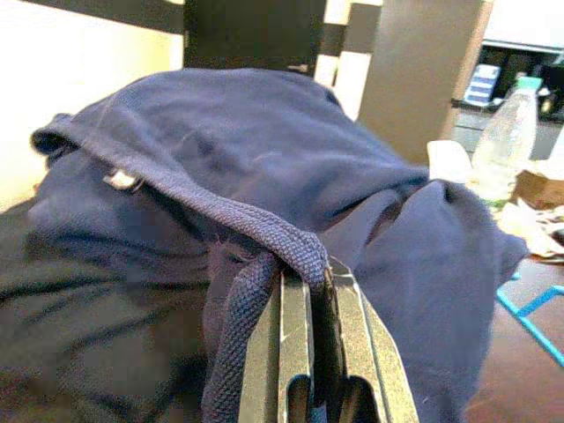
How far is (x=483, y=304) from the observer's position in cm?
15.2

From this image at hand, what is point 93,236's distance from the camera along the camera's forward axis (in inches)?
6.26

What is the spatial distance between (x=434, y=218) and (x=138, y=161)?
0.459 feet

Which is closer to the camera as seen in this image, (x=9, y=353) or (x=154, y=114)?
(x=9, y=353)

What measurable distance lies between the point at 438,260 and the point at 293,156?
92 mm

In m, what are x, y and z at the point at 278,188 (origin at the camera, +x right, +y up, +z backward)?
(-0.003, 0.011, -0.175)

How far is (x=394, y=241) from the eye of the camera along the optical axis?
0.16 metres

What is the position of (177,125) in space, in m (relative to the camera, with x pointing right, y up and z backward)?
(-0.063, 0.050, -0.208)

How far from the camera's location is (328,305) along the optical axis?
0.08 meters

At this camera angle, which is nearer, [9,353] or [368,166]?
[9,353]

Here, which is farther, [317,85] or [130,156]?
[317,85]

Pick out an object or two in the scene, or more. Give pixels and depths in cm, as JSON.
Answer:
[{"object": "ribbed navy hem", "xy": [256, 233], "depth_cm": 9.0}]

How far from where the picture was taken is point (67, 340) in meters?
0.13

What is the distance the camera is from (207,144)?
0.20 m

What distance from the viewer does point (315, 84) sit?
0.27 meters

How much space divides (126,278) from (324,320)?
0.11 m

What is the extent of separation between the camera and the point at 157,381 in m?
0.12

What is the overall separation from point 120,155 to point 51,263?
2.26 inches
